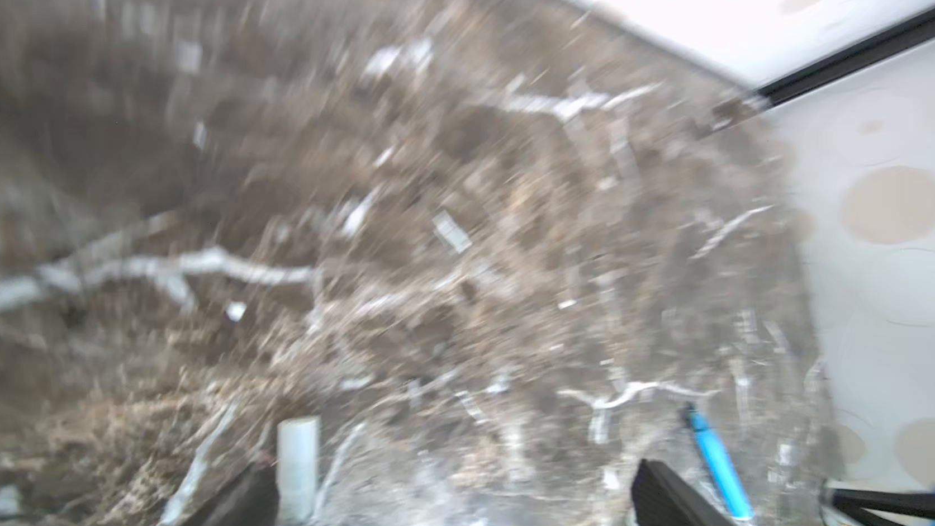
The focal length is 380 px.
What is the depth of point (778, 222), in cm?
54.0
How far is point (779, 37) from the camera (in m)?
0.505
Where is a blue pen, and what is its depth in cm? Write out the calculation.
Pixel: (720, 464)
Edges: (693, 405), (745, 519)
Span in the image = √((745 - 693)² + (519 - 405)²) = 125 px
True span ≈ 11.0 cm
Depth = focal length × true span / span in the image = 380 × 11.0 / 125 = 33.4 cm
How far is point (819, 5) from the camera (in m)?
0.455
